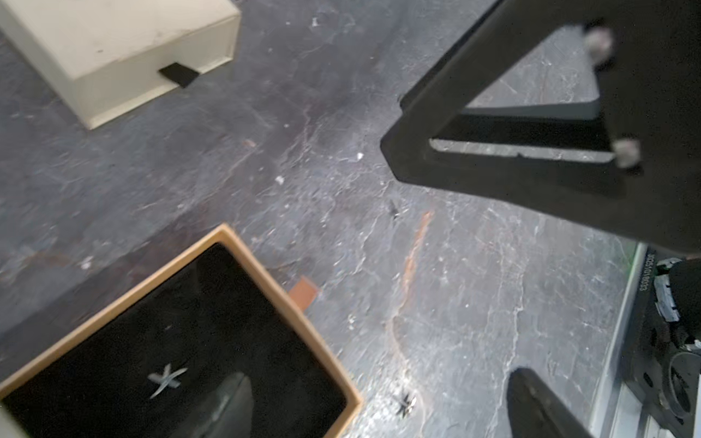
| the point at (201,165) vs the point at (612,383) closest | The point at (201,165). |
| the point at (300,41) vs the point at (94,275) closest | The point at (94,275). |
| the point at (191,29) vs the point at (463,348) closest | The point at (191,29). |
